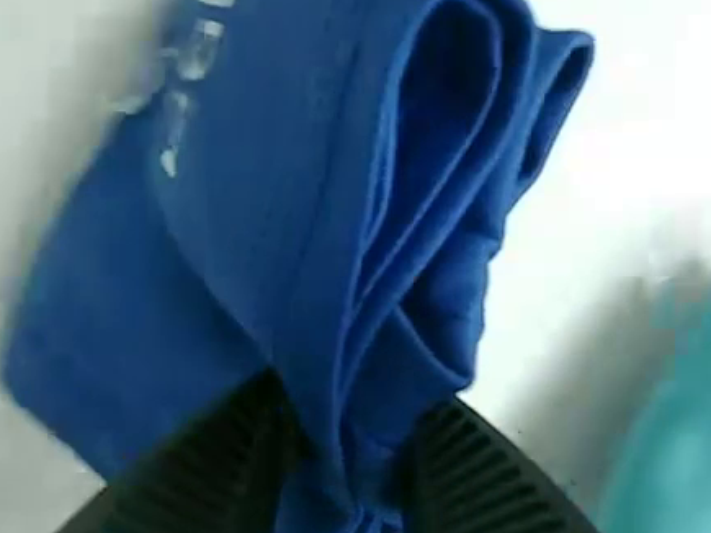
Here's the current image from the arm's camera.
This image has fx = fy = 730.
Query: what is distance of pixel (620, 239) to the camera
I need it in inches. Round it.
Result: 10 in.
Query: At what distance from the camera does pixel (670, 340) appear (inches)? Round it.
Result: 10 in.
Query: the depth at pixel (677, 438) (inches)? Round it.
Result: 8 in.
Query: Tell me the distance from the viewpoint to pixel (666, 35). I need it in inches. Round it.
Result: 10 in.
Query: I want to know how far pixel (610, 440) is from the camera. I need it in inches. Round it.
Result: 10 in.
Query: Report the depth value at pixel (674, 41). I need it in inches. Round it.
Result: 10 in.
